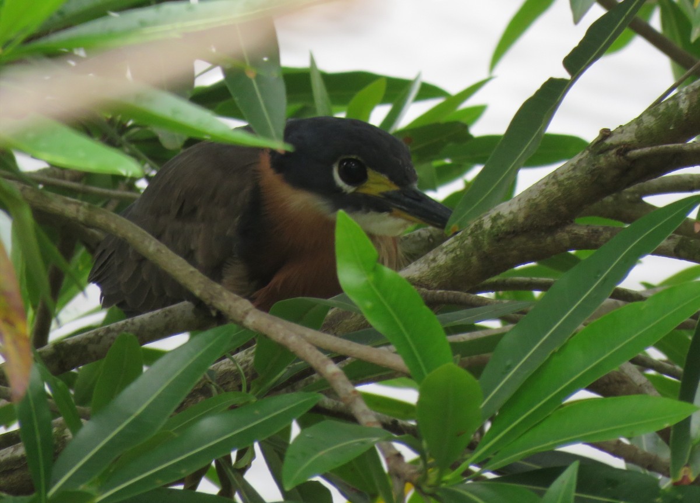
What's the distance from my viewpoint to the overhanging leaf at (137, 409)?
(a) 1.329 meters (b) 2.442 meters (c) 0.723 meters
c
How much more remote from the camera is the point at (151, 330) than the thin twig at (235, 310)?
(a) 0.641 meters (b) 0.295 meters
b
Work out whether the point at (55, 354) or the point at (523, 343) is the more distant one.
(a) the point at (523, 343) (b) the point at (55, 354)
b
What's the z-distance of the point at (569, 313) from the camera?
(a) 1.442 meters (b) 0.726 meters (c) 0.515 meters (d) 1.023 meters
b
